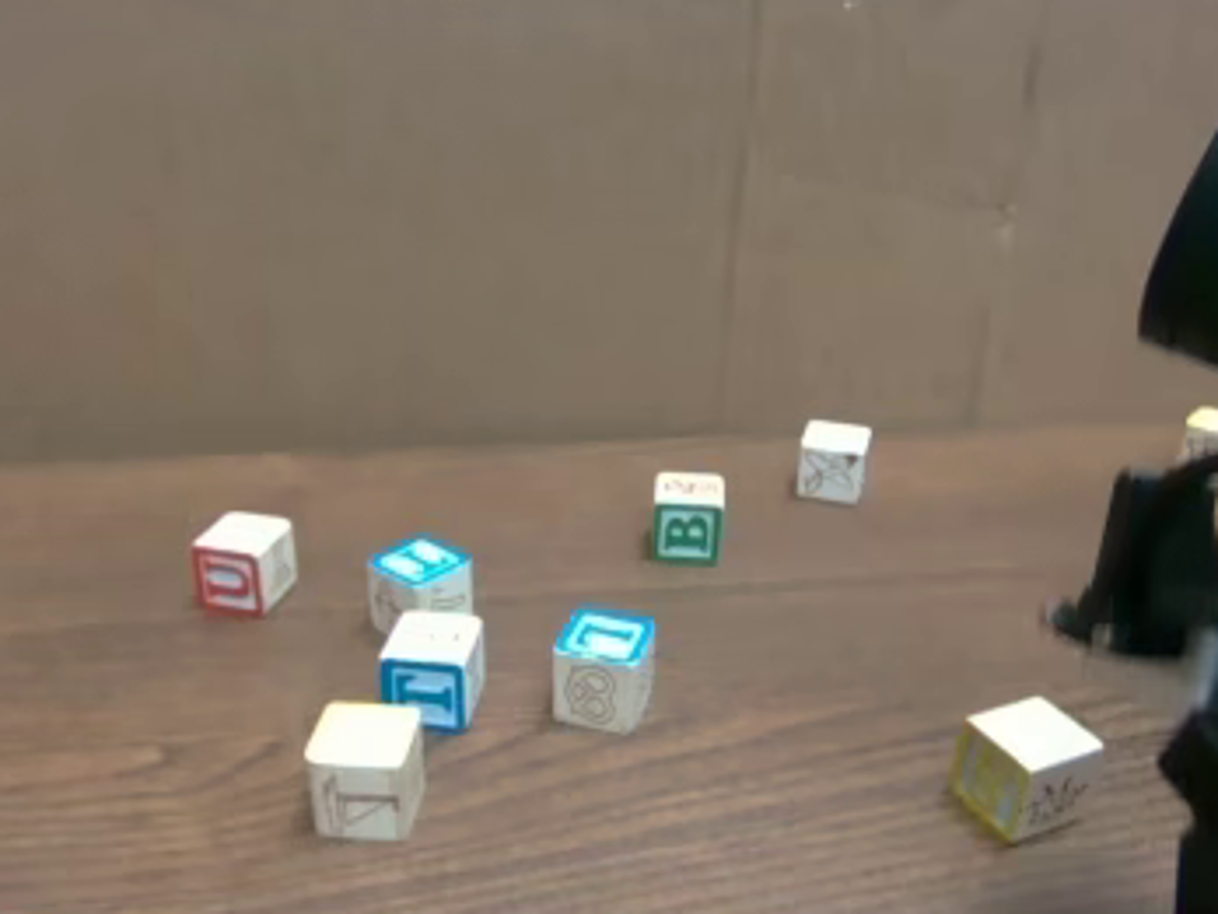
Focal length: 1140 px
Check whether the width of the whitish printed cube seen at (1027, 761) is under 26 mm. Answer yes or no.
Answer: no
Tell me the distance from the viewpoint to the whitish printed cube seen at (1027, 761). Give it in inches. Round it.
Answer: 13 in
